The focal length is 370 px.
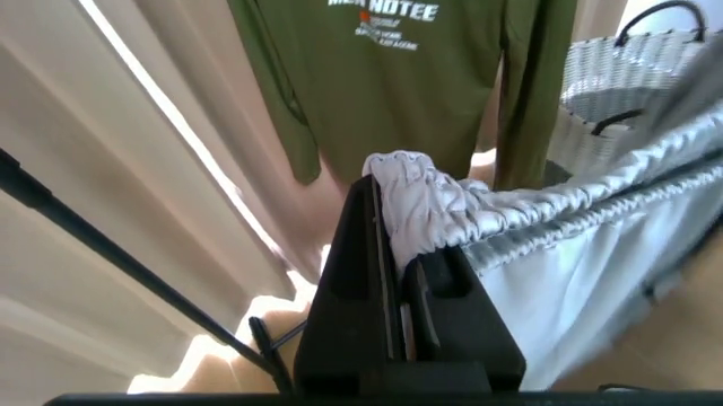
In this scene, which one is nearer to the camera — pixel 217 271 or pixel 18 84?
pixel 18 84

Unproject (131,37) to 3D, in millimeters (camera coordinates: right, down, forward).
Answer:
(-292, -212, 473)

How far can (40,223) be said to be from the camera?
0.599 m

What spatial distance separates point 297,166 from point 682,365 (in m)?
0.919

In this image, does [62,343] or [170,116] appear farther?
[62,343]

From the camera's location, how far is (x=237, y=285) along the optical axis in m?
1.003

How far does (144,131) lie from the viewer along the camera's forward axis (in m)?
0.584

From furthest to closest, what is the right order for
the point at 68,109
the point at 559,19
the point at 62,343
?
1. the point at 62,343
2. the point at 68,109
3. the point at 559,19

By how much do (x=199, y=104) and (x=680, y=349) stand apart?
108.3 cm

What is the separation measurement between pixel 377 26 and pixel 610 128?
1.520ft

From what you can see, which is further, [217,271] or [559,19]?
[217,271]

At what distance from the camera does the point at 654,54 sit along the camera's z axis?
0.800 metres

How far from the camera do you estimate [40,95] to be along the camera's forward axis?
0.509 m

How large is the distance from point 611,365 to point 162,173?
1.011 metres

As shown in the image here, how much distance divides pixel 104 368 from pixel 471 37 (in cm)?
104.3

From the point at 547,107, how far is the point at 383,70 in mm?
230

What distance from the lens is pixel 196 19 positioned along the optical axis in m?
0.565

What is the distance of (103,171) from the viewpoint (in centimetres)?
61.3

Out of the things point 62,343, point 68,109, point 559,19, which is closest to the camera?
point 559,19

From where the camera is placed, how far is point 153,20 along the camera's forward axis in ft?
1.595

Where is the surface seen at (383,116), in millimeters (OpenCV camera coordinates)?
(42, -138, 601)

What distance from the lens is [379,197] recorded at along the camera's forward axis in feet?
0.359

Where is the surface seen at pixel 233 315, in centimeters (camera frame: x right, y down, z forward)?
(-34.5, 31.7, 101.7)
